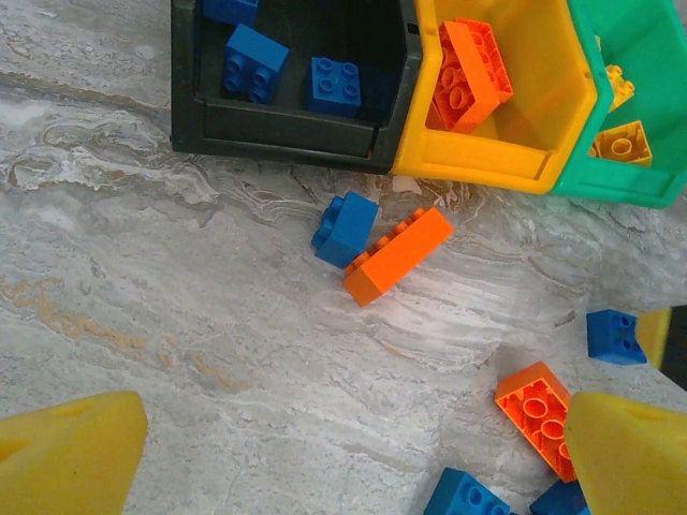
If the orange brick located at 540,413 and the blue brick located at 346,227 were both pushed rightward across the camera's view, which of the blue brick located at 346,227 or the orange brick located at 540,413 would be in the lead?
the orange brick
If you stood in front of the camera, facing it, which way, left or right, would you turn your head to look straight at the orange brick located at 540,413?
left
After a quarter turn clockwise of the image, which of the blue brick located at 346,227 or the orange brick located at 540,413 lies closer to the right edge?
the blue brick
